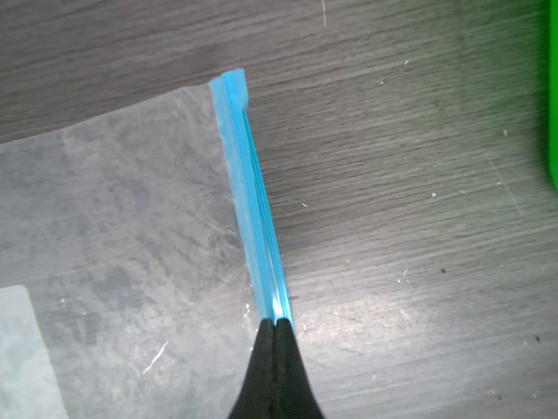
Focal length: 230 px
The direct distance between the surface at (424, 220) and the surface at (266, 385) works out to 100 mm.
The z-distance from the camera to the surface at (470, 105) is 111 mm.
From where the picture was taken, the surface at (266, 385) is about 65 mm away.
